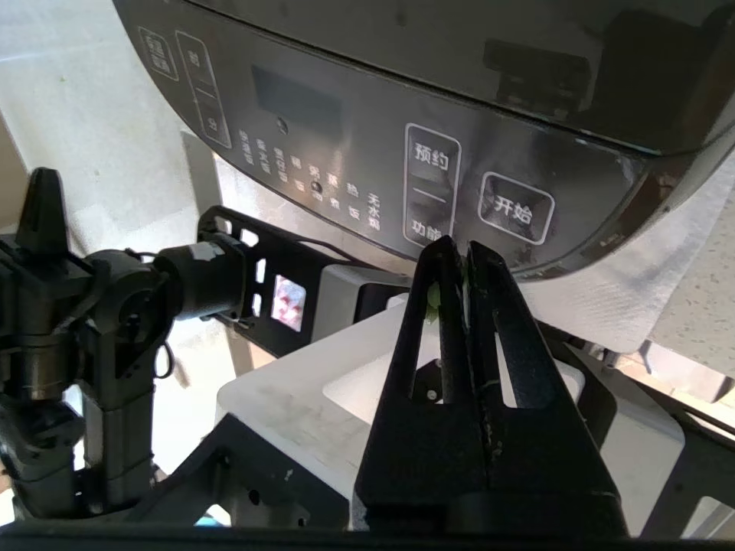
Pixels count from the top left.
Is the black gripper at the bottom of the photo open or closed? The gripper looks closed, with its two fingers together.
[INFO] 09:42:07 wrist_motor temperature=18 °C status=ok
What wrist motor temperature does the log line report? The log line reports a wrist motor temperature of 18 °C.
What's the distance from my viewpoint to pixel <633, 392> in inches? roughly 14.6 inches
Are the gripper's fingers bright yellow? No, the gripper's fingers are black.
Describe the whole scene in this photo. A black two-fingered gripper points toward the front of a dark, rounded appliance with Chinese labels on its control panel. Another black robotic arm is visible on the left, and pale surfaces lie around and beneath the equipment.
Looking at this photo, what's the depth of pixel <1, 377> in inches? roughly 17.9 inches
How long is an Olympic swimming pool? 50 metres
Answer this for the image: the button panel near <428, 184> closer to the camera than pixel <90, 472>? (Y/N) Y
